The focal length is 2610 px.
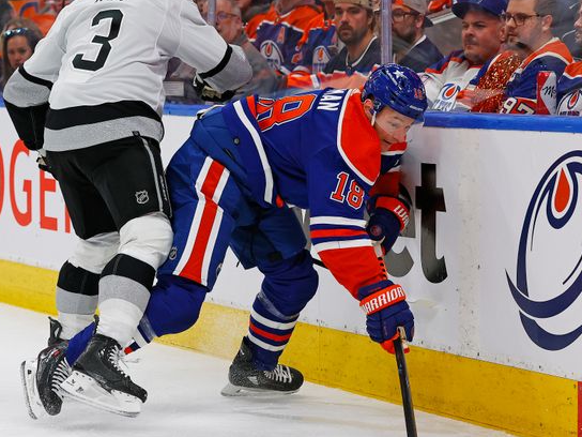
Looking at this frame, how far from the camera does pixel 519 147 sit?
22.3 ft

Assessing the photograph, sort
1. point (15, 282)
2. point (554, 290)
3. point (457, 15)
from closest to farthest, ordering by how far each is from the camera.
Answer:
point (554, 290), point (457, 15), point (15, 282)

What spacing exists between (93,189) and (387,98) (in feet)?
3.59

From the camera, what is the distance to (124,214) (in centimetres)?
688

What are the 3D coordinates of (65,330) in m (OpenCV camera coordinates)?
(-0.64, 0.32, 7.44)

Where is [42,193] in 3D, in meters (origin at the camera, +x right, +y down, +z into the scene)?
(-1.01, -0.10, 10.63)

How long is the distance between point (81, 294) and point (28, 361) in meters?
0.52

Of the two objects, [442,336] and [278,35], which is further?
[278,35]

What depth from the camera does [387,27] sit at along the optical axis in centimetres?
798

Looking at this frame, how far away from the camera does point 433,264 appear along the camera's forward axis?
287 inches

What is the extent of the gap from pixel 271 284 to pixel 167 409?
476mm

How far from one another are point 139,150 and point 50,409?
0.73 metres

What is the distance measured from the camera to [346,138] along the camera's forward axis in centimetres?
665

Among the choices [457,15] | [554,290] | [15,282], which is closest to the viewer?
[554,290]

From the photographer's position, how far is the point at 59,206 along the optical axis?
10372 mm

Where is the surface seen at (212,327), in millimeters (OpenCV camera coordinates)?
(-271, 374, 9001)

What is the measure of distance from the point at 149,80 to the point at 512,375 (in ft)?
4.25

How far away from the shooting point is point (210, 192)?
23.1 ft

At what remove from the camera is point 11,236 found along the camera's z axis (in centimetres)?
1101

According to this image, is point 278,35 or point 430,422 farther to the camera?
point 278,35

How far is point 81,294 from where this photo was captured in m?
7.45

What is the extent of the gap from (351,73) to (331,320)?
2.60 ft

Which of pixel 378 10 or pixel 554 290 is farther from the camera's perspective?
pixel 378 10
